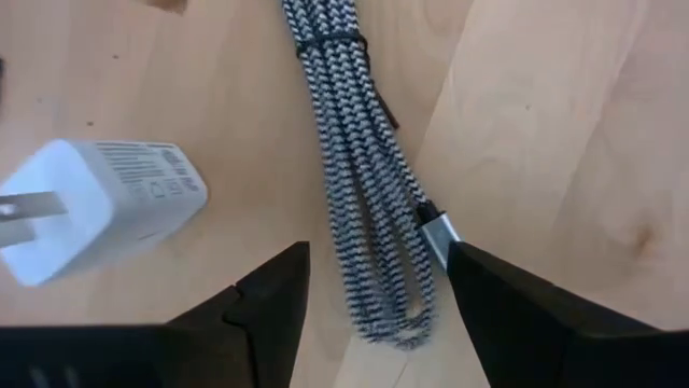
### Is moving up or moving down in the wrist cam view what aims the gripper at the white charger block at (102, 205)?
up

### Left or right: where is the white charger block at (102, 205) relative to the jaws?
left

